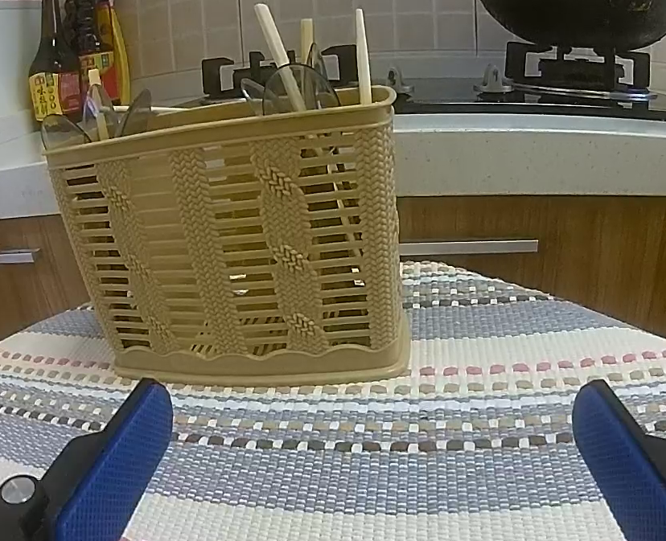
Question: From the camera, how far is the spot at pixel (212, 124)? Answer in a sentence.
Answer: The camera depth at the spot at pixel (212, 124) is 21.0 cm.

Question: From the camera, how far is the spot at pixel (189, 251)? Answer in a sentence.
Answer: The camera depth at the spot at pixel (189, 251) is 24.2 cm.

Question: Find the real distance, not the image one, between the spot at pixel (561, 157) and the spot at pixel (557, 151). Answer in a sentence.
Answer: distance from the spot at pixel (561, 157) to the spot at pixel (557, 151) is roughly 0.6 cm

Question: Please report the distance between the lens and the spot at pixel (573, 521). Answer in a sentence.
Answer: The camera sees the spot at pixel (573, 521) at a depth of 16.7 cm.

